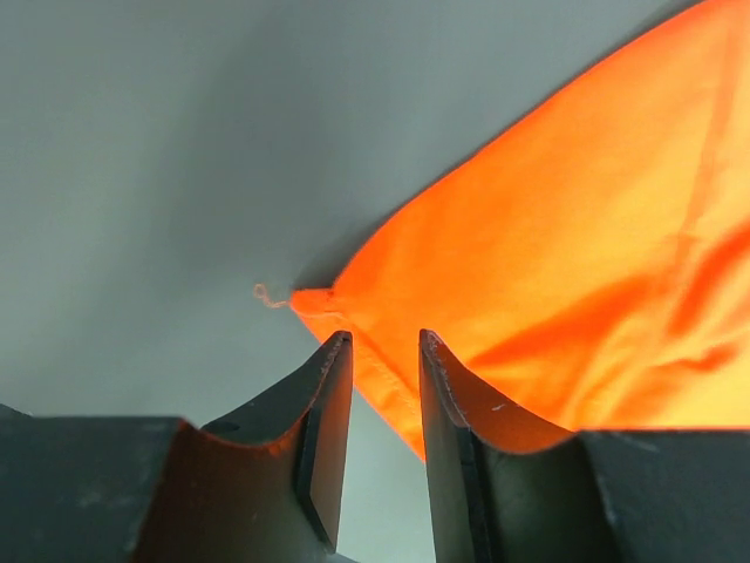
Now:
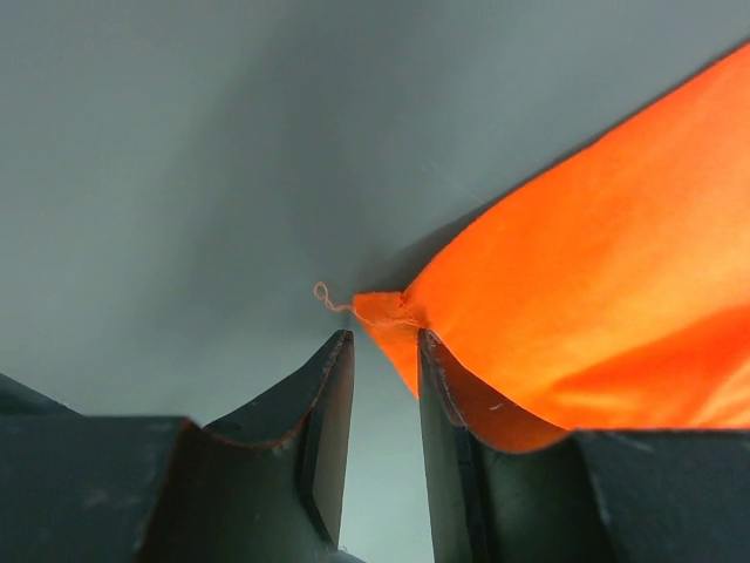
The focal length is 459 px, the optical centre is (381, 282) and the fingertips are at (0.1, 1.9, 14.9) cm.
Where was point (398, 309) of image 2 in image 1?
[328, 303]
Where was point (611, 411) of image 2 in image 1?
[519, 381]
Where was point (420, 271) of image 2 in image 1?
[343, 268]
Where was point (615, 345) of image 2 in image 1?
[516, 324]
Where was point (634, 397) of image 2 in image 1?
[534, 367]
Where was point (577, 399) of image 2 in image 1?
[488, 373]
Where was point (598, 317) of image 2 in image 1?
[498, 300]
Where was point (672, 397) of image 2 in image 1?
[563, 364]
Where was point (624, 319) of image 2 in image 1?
[519, 301]
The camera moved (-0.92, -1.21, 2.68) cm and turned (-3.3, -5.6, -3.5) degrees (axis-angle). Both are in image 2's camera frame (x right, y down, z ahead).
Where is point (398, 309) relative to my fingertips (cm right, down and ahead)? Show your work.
Match in image 1: (328, 303)
Lens distortion: small
With the camera's turn undone = (328, 303) rotated by (3.3, 5.6, 3.5) degrees = (373, 275)
Disparity in y = 275 − 309 = -34 px
Pixels from centre = 275 − 282 = -7 px
Depth = (focal length × move down − pixels from centre × move ahead) ÷ disparity = (459 × (-1.21) − (-7) × 2.68) ÷ (-34) = (-555.39 − (-18.76)) ÷ (-34) = -536.63 ÷ (-34) = 15.8 cm
Right of the camera = (x − centre x) × depth ÷ focal length = (398 − 381) × 15.8 ÷ 459 = 0.6 cm
Down from the camera = (y − centre y) × depth ÷ focal length = (309 − 282) × 15.8 ÷ 459 = 0.9 cm
From the fingertips = (right, down, depth) − fingertips = (0.6, 0.9, 15.8) − (0.1, 1.9, 14.9) = (0.5, -1.0, 0.9) cm
Between the fingers? maybe
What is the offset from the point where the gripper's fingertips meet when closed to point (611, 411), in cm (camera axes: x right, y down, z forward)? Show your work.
Match in image 1: (519, 381)
Lens distortion: small
With the camera's turn undone = (519, 381) rotated by (3.3, 5.6, 3.5) degrees = (562, 366)
Disparity in x = 562 − 611 = -49 px
Pixels from centre = 562 − 381 = 181 px
Depth = (focal length × move right − pixels from centre × move ahead) ÷ disparity = (459 × (-0.92) − 181 × 2.68) ÷ (-49) = (-422.28 − 485.08) ÷ (-49) = -907.36 ÷ (-49) = 18.5 cm
Right of the camera = (x − centre x) × depth ÷ focal length = (611 − 381) × 18.5 ÷ 459 = 9.3 cm
Down from the camera = (y − centre y) × depth ÷ focal length = (411 − 282) × 18.5 ÷ 459 = 5.2 cm
From the fingertips = (right, down, depth) − fingertips = (9.3, 5.2, 18.5) − (0.1, 1.9, 14.9) = (9.2, 3.3, 3.6) cm
Between the fingers? no
